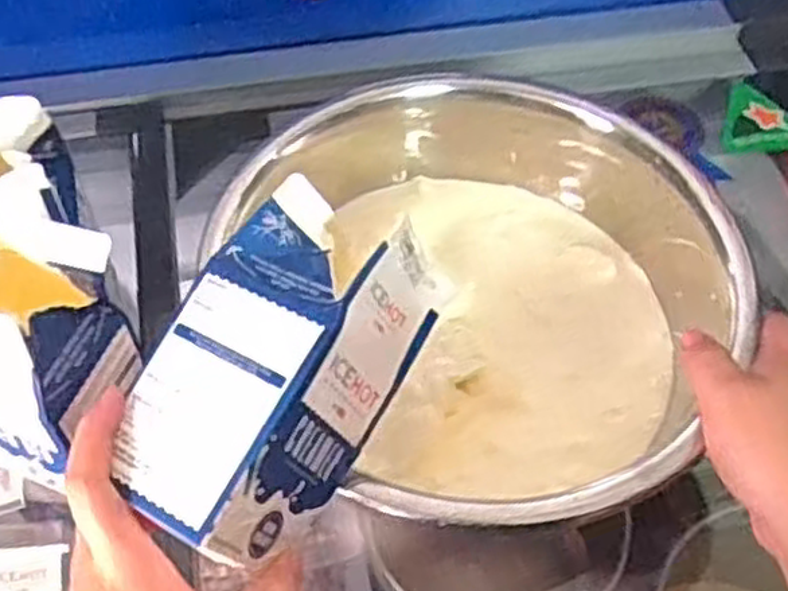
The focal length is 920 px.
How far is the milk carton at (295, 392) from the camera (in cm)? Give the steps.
Opposite edges: (408, 224), (210, 558)
Physical span ≈ 16.9 cm
Apparent span = √((408 - 210)² + (558 - 224)²) = 388 px
Depth = focal length · physical span / apparent span = 920 · 16.9 / 388 = 40.1 cm
